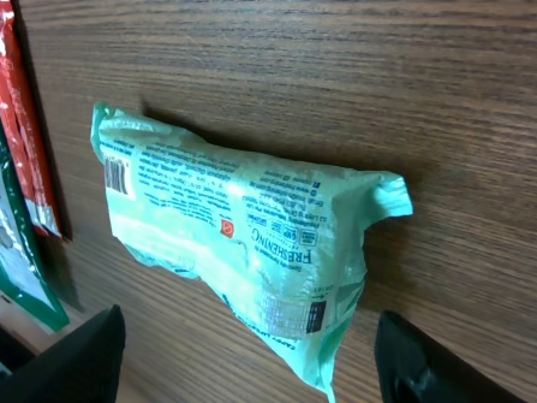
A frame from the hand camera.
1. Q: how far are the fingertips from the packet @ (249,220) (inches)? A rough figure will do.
1 in
